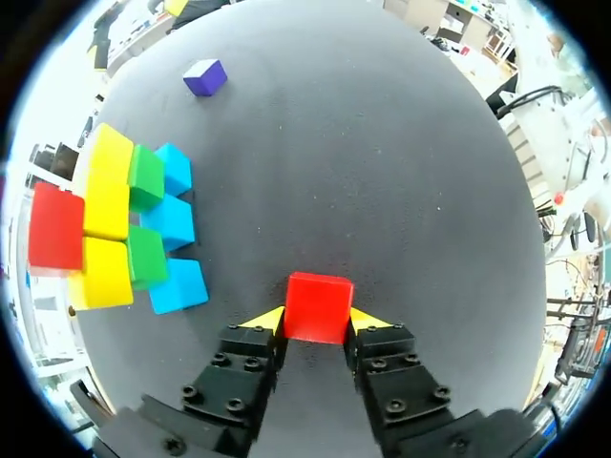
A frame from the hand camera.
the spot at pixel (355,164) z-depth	0.131 m
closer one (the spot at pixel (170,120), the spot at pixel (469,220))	The spot at pixel (469,220)
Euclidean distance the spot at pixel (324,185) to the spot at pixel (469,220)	0.115 m
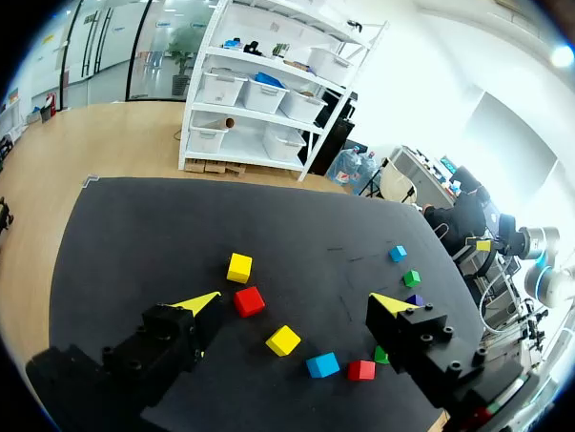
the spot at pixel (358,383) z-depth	0.219 m
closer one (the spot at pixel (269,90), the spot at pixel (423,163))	The spot at pixel (269,90)
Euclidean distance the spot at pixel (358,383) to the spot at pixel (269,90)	1.526 m
